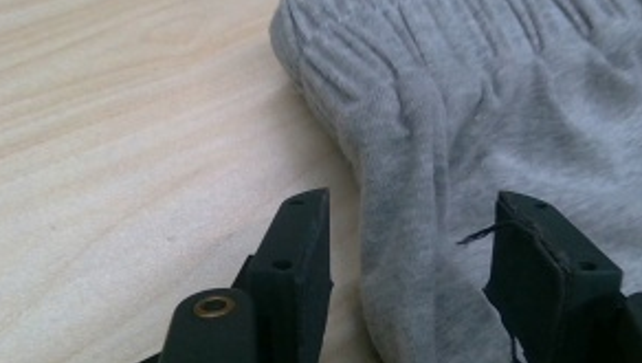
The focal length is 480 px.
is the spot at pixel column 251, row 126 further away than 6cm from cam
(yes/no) Yes
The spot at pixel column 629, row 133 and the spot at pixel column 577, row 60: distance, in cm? 2.7cm
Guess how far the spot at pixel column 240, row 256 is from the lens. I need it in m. Looks like 0.128m.
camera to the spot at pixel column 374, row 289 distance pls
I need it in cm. It's about 9.5cm away.
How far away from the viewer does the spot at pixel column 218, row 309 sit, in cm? That's 7.1cm.
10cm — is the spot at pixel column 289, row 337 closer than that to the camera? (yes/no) Yes
